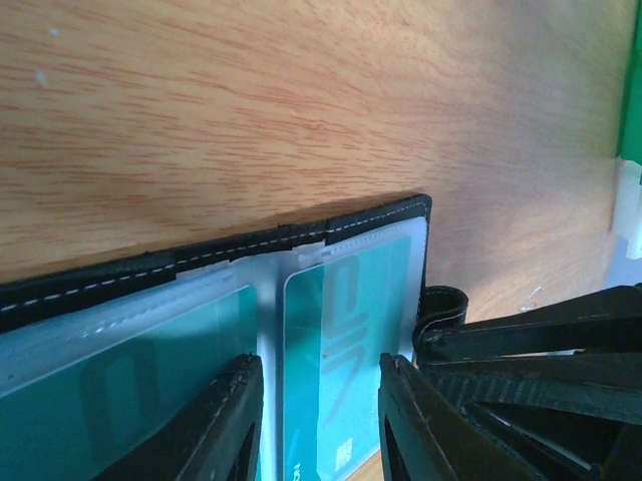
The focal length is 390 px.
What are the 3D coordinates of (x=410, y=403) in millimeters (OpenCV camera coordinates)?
(17, 30, 71)

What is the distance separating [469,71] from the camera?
0.150 meters

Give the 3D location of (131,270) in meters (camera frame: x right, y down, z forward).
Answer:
(-0.036, 0.006, 0.075)

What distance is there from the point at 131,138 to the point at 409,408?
70 millimetres

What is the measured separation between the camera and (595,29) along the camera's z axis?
0.245 metres

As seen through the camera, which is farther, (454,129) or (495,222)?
(495,222)

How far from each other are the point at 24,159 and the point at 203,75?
0.035 m

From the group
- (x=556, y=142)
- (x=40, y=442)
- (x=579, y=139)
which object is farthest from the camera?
(x=579, y=139)

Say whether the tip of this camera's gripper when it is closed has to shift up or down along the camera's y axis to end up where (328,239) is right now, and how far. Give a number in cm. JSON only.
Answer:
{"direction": "up", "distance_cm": 3.3}

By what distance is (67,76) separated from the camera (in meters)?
0.062

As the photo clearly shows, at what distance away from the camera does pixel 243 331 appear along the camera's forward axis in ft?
0.298

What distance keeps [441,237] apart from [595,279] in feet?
1.477

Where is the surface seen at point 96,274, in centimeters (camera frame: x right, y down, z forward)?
(-4.0, 0.7, 7.1)

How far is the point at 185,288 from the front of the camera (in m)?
0.080

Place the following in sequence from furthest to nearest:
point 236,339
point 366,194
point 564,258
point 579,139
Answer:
1. point 564,258
2. point 579,139
3. point 366,194
4. point 236,339

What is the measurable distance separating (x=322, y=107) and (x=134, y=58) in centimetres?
4.7

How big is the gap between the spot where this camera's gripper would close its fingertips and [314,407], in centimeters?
2.6

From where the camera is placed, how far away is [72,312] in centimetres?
6.8

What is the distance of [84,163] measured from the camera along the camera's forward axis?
0.220ft

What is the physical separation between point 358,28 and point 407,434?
98 millimetres

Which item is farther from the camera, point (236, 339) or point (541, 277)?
point (541, 277)

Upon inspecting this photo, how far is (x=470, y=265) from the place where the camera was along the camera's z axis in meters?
0.197

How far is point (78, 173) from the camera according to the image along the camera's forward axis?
0.067m

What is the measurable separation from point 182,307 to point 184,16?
0.183ft

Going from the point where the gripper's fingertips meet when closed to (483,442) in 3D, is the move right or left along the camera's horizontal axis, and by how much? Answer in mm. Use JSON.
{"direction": "right", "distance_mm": 24}

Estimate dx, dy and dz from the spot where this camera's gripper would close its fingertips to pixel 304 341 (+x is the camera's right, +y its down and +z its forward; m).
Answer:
(-0.004, -0.006, 0.010)

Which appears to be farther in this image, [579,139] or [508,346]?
[579,139]
